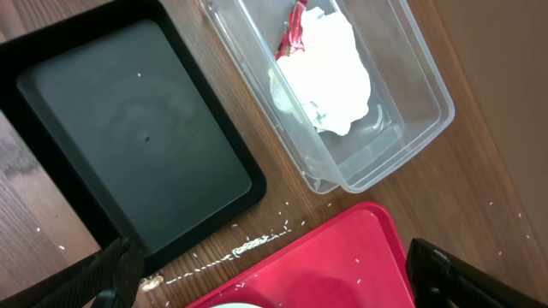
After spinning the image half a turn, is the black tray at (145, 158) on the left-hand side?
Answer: no
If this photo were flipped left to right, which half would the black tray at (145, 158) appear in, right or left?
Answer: right
